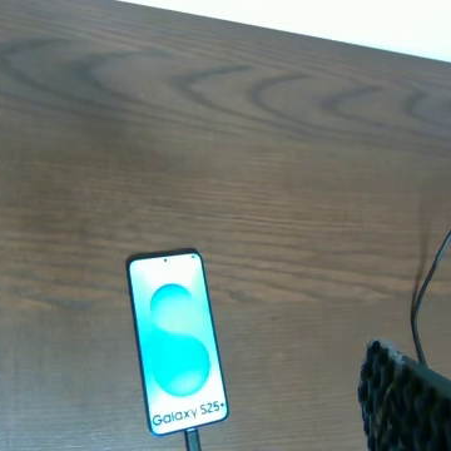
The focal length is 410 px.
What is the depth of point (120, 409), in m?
0.354
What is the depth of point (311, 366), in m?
0.414
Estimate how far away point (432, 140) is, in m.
0.556
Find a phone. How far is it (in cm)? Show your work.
Position in the image: (173, 317)
Opposite edges: (163, 252), (190, 427)
Size in pixels = sqrt((190 - 163)**2 + (427 - 252)**2) = 177 px
Real size ~ 15.9 cm
Distance = focal length * real size / size in pixels = 410 * 15.9 / 177 = 36.8 cm
